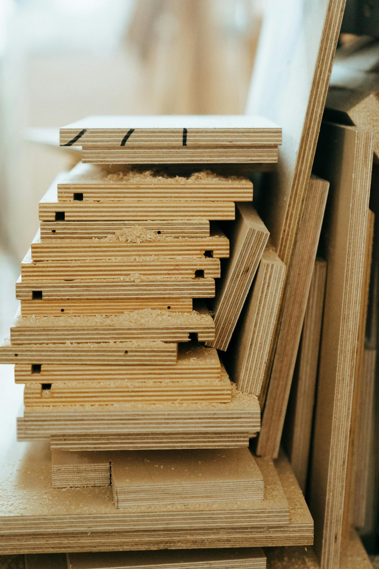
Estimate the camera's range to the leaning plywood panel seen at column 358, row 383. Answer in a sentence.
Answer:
It's about 29.2 in away.
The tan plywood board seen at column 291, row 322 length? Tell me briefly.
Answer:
around 10.4 in
